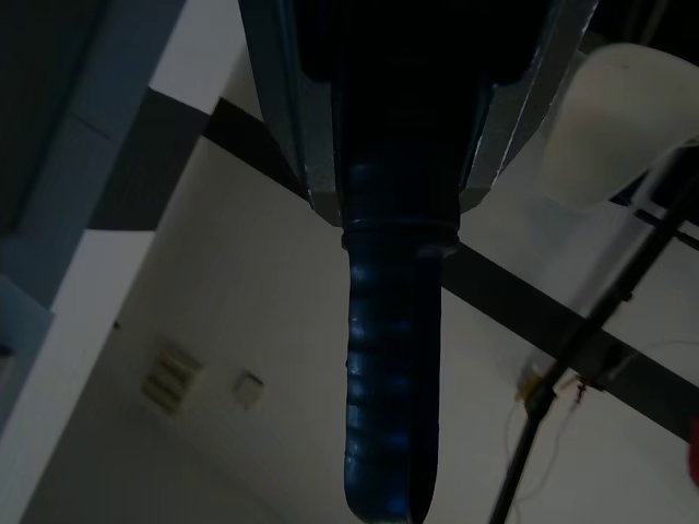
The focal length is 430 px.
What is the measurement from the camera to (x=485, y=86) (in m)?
0.063

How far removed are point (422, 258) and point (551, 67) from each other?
33 mm

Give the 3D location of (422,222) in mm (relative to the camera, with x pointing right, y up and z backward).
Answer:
(11, 7, -66)

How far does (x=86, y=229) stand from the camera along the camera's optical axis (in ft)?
1.874

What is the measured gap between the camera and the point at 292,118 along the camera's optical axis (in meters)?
0.065

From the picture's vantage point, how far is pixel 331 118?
6.4cm

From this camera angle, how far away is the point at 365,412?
0.068 m

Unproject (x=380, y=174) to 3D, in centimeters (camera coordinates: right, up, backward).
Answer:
(0.5, 1.4, -6.6)

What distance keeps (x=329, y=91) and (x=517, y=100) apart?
0.028 metres

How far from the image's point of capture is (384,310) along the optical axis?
6.7 centimetres

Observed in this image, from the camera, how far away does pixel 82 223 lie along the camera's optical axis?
56.9 cm

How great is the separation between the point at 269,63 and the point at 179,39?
22.83 inches

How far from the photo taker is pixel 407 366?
6.6 centimetres

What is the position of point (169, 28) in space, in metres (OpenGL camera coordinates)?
(-0.218, 0.290, -0.521)

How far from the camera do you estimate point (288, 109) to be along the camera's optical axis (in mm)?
64
